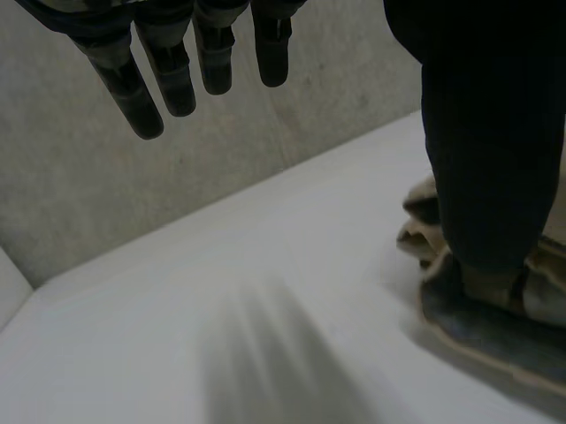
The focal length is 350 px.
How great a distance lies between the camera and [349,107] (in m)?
0.770

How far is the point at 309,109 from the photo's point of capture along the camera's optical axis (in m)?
0.744

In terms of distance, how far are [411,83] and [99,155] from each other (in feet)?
2.255

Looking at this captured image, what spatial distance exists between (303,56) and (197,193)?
1.172 ft

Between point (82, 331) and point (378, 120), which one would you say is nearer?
point (82, 331)

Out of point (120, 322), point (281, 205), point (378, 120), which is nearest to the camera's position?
point (120, 322)

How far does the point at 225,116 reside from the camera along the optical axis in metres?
0.695

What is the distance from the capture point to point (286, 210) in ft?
1.908

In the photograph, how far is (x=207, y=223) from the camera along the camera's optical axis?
648mm

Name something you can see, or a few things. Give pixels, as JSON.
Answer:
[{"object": "folded shorts", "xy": [482, 331]}]

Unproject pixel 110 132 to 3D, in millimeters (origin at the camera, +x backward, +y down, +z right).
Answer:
(-642, -154, -323)

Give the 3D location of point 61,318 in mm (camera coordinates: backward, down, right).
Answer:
(-512, 154, -331)

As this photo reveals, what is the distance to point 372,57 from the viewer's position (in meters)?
0.756

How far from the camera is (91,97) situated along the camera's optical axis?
618 mm

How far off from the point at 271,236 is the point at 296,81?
0.370 m

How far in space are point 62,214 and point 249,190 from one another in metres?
0.361

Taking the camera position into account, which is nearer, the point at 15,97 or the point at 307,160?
the point at 15,97

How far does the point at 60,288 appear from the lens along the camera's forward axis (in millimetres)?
612
